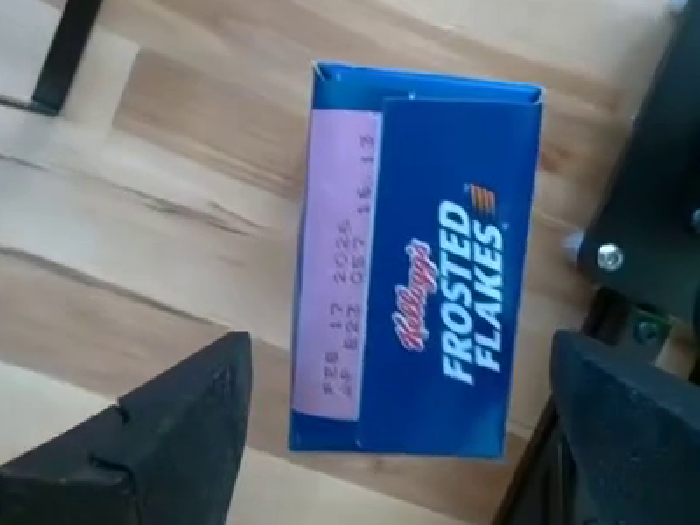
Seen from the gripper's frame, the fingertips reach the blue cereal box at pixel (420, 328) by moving 1 mm right, 10 mm up and 7 mm back.
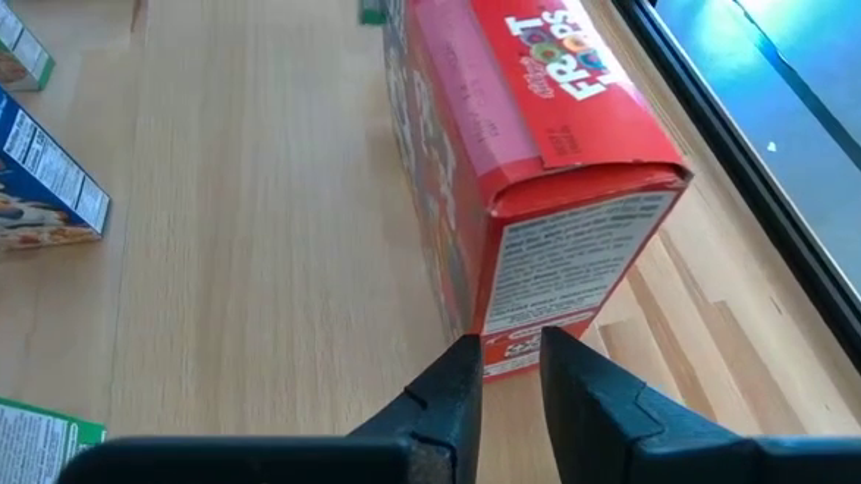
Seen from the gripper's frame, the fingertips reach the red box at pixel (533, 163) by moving 1 mm right, 43 mm up and 9 mm back.
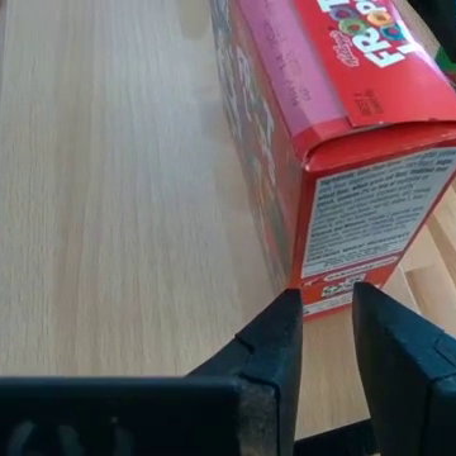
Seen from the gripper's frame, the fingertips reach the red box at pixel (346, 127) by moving 1 mm right, 46 mm up and 10 mm back.
